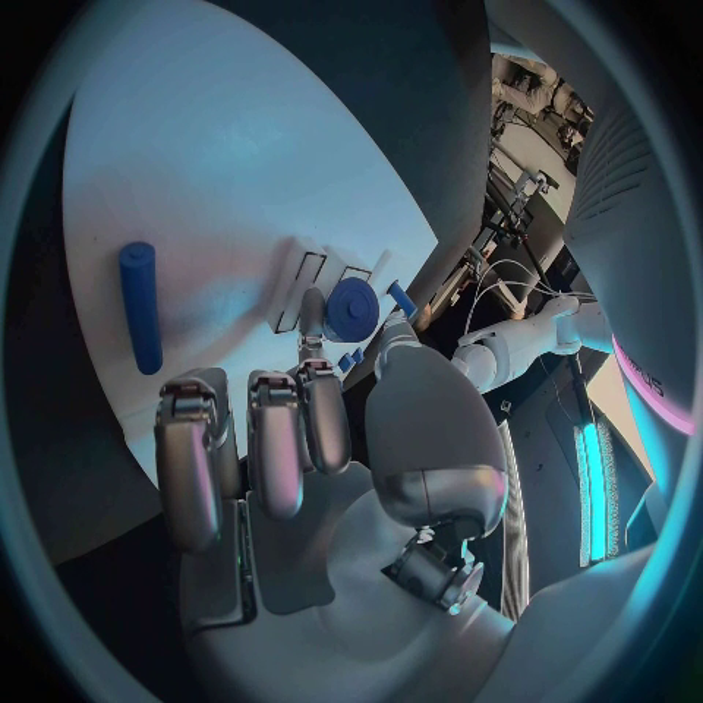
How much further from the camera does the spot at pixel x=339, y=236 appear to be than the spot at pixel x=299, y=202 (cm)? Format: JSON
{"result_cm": 4.0}

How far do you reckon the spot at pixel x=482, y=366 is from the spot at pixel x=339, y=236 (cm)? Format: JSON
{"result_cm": 34.7}

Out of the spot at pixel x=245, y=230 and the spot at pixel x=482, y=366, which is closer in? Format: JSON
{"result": "spot at pixel x=245, y=230"}

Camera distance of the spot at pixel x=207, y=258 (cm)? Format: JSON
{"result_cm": 7.6}

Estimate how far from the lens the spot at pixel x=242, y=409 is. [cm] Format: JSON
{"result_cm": 18.6}

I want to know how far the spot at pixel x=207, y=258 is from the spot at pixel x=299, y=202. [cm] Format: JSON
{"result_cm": 5.3}

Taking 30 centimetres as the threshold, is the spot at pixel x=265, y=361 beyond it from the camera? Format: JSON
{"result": false}

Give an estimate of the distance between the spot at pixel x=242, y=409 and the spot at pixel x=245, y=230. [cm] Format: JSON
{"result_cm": 15.2}

